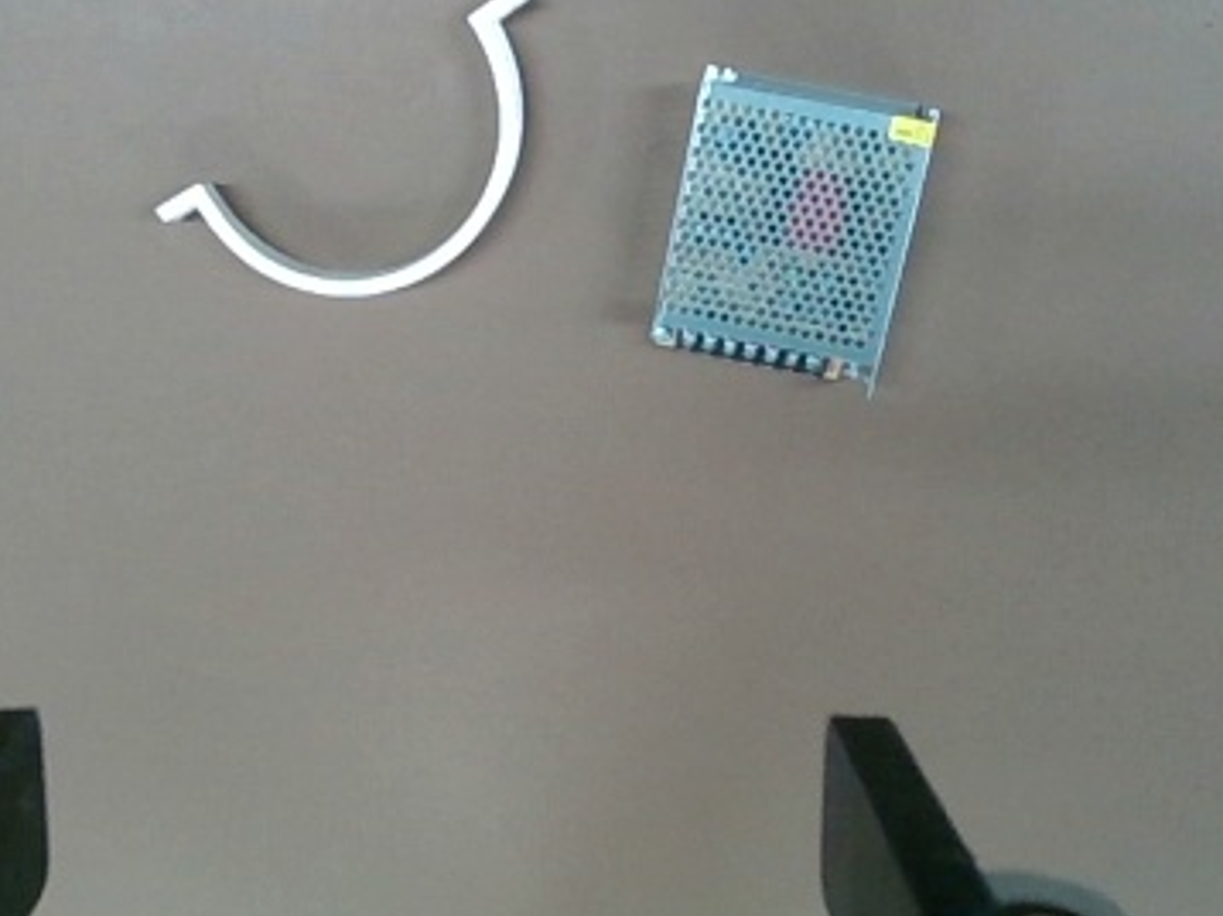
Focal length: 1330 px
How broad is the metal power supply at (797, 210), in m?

0.101

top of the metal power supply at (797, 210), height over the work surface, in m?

0.039

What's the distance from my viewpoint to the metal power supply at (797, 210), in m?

0.572

